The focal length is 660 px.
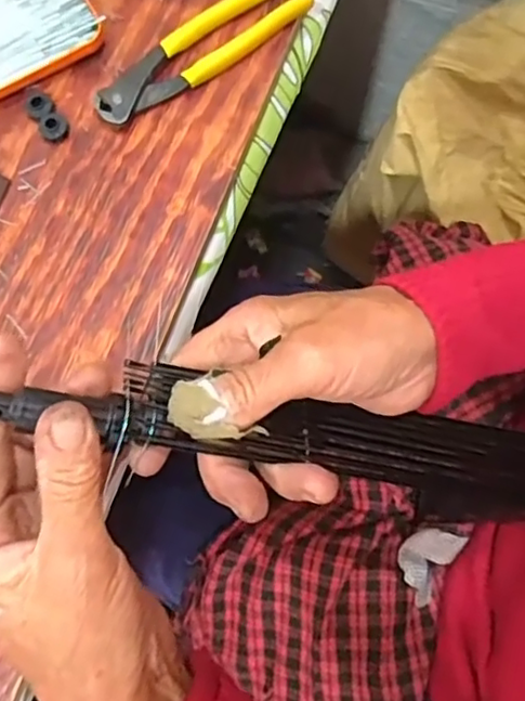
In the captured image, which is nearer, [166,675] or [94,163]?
[166,675]

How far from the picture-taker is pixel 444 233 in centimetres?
67.8

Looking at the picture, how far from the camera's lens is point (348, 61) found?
100.5 centimetres

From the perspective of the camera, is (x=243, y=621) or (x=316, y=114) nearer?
(x=243, y=621)

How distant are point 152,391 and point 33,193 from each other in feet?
0.687

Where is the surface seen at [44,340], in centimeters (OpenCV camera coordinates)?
(-13.4, -0.7, 40.5)

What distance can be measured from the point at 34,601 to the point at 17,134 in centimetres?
30.8

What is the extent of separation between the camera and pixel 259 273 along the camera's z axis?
1.197 metres

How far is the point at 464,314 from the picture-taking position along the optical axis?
11.15 inches

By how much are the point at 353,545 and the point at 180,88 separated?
34.9cm

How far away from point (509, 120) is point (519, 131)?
0.056 ft

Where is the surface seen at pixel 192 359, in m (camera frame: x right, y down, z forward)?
(-0.031, 0.003, 0.294)

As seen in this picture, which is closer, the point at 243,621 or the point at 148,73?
the point at 148,73

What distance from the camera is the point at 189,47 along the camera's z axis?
1.429ft

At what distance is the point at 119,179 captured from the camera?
41.9 cm

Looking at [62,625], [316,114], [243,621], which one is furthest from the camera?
[316,114]

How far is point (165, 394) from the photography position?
0.285m

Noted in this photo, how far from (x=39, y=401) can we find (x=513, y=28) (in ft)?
2.002

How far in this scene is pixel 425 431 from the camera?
1.047ft

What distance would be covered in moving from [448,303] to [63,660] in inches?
7.96

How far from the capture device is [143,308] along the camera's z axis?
40.9 centimetres

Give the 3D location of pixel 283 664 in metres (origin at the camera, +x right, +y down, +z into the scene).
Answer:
(0.015, 0.232, 0.523)

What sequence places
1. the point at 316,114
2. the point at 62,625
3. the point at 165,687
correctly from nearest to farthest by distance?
the point at 62,625, the point at 165,687, the point at 316,114
